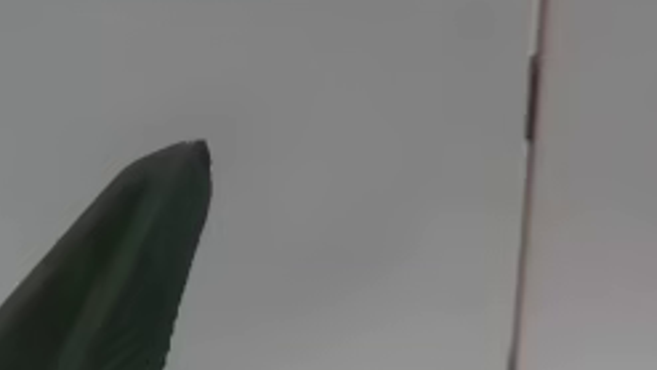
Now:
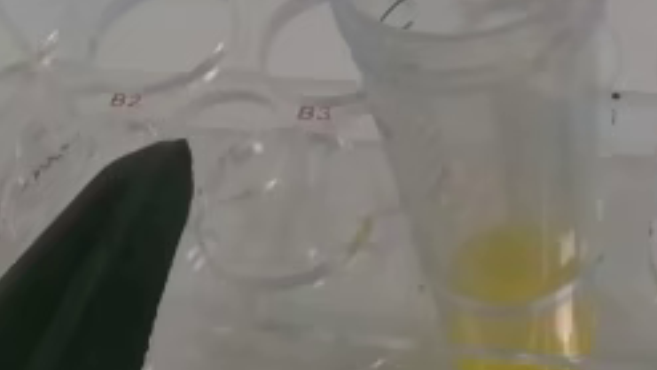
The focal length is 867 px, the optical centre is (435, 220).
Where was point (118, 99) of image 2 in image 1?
out of view
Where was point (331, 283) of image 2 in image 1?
out of view
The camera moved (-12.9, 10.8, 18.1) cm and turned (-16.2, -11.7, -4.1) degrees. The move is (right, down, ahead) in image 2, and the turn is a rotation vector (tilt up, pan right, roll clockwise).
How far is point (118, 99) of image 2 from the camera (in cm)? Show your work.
Same point in image 1: out of view, so can't triangulate
Estimated depth ≈ 27.2 cm
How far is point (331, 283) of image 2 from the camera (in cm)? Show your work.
Same point in image 1: out of view, so can't triangulate
Estimated depth ≈ 21.3 cm
